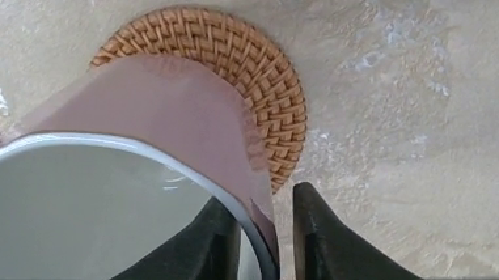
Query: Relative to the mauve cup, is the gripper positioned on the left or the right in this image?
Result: right
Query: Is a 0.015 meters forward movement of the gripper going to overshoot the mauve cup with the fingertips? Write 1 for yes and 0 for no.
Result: 0
